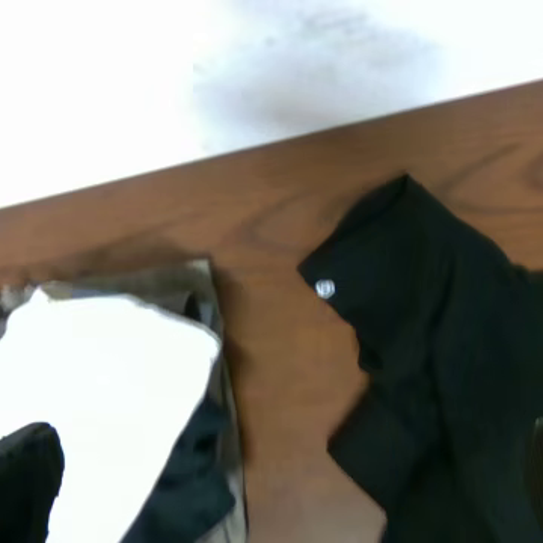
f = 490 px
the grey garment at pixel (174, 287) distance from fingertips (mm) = 407
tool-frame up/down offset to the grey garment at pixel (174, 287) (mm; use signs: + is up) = -155
